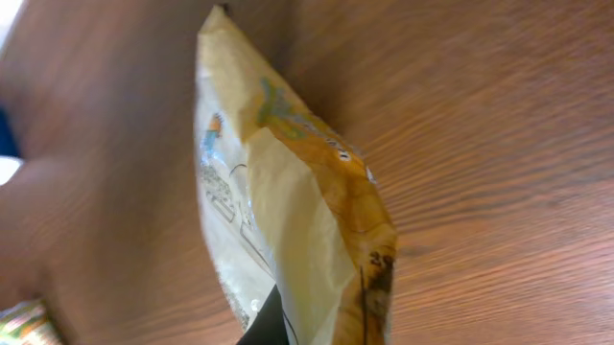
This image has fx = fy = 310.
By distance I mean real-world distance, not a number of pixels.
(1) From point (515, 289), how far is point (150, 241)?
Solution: 298 mm
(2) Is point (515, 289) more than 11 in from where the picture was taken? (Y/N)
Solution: N
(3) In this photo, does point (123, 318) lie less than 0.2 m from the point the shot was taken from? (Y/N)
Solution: N
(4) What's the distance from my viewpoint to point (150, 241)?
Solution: 303 mm
